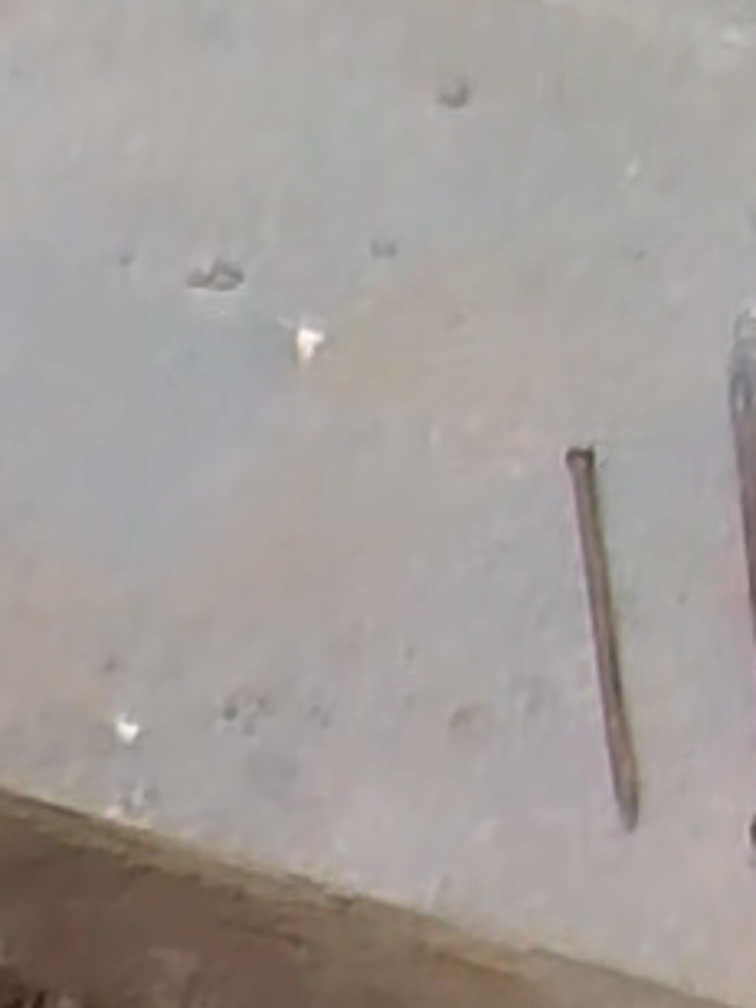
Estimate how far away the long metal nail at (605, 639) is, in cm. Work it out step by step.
Endpoints: (578, 445), (632, 829)
Physical size ~ 8.7 cm
Size in the image = sqrt((632 - 578)**2 + (829 - 445)**2) = 388 px
Focal length ~ 1880 px
Depth = focal length * physical size / size in the image = 1880 * 8.7 / 388 = 42.2 cm
